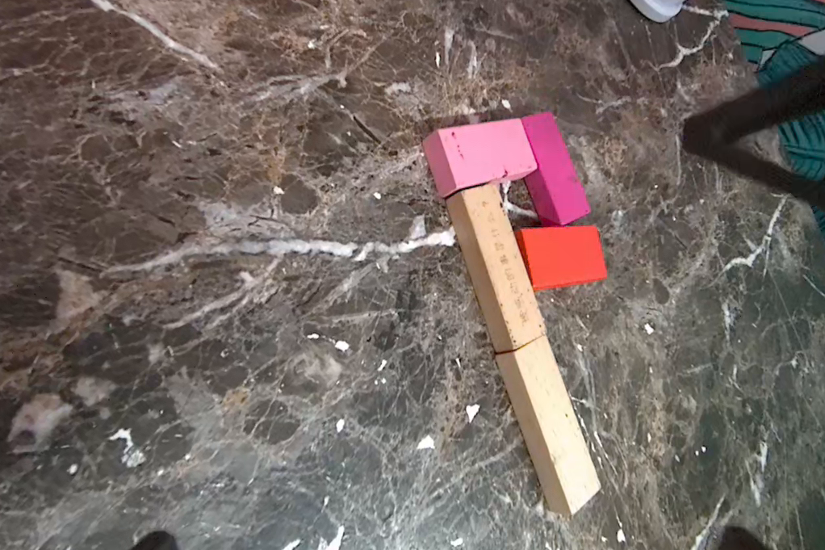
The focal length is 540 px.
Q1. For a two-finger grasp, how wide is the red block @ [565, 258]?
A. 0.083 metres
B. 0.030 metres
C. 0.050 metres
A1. B

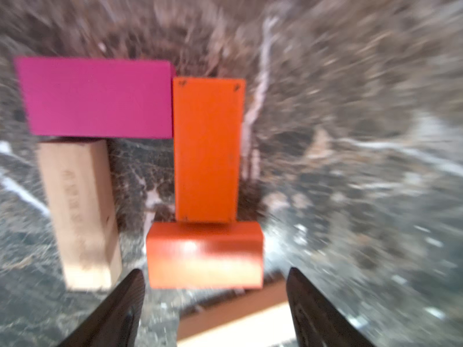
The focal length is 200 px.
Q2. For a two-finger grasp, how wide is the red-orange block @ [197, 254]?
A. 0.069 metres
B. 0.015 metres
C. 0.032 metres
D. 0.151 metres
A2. C

